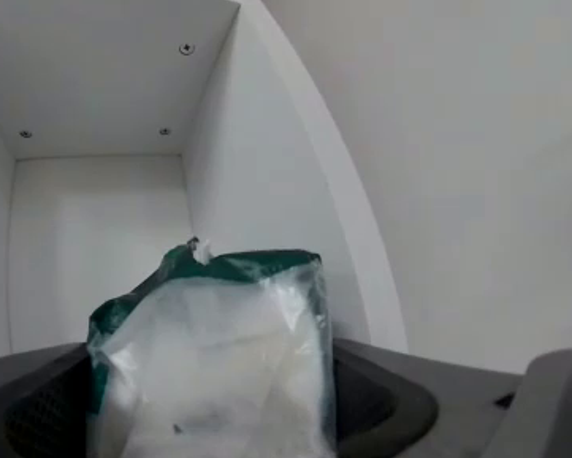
Find the depth of the shelf at (95, 53). Give it in centimetres. Roughly is fine. Reply in plain English.
The distance from the camera to the shelf at (95, 53) is 14 cm.
Check whether the distance from the camera to point (206, 300) exceeds 8 cm. (yes/no)
no
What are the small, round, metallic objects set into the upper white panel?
Screws
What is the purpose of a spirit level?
A spirit level is used to check whether a surface is horizontal or vertical.
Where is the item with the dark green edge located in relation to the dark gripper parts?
Between the gripper parts
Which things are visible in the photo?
The photo shows a clear plastic package with a green edge, a white shelving unit with screws, a plain pale wall and parts of a dark gripper.
